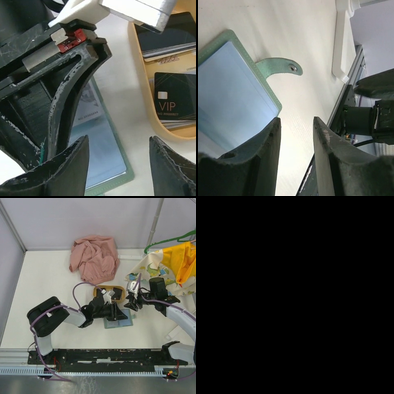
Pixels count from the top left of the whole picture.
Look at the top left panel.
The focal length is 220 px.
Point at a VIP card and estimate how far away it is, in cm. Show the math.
Pixel: (188, 96)
Opposite edges: (187, 123), (189, 74)
Apparent span = √((189 - 187)² + (123 - 74)²) = 49 px
Real span ≈ 5.9 cm
Depth = focal length × real span / apparent span = 220 × 5.9 / 49 = 26.5 cm
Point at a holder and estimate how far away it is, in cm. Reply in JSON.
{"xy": [104, 150], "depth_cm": 25.5}
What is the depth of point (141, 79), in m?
0.271
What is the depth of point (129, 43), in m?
0.296
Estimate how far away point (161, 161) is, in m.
0.103
